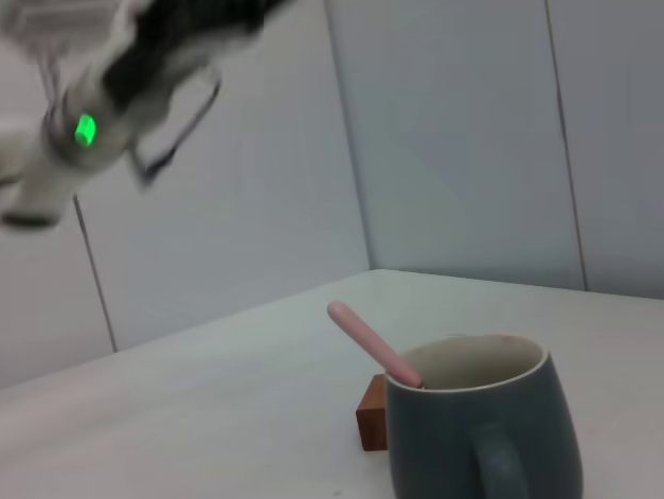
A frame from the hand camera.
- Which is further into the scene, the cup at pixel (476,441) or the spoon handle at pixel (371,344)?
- the spoon handle
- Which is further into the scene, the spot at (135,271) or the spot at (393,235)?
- the spot at (393,235)
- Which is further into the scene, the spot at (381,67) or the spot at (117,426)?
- the spot at (381,67)
